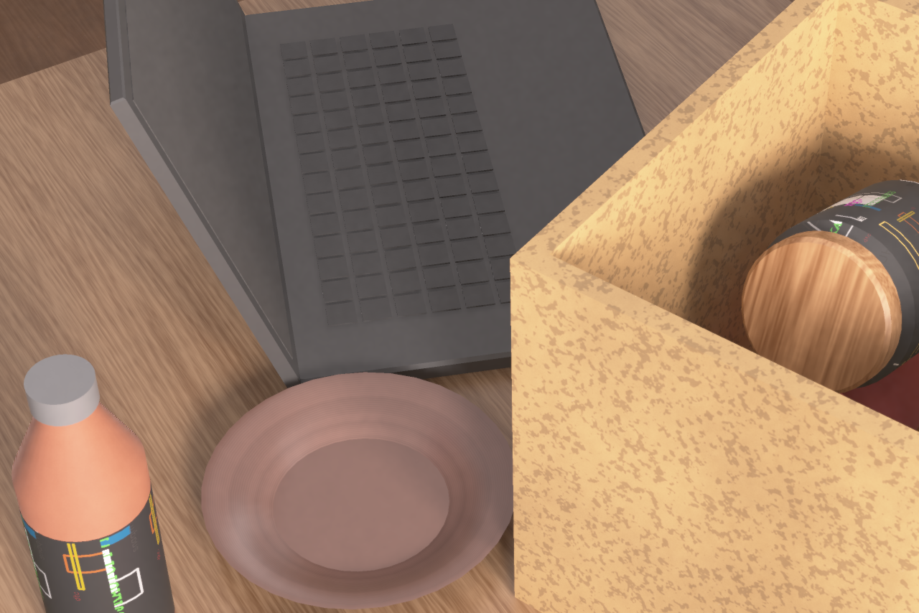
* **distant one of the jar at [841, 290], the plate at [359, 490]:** plate
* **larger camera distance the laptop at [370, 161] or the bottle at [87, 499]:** laptop
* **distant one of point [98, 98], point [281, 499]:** point [98, 98]
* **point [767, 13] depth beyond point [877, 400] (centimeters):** 36.3
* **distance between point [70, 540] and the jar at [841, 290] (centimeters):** 35.3
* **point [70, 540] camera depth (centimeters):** 90.5
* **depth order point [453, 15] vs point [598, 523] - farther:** point [453, 15]
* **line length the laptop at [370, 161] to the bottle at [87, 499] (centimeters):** 39.6
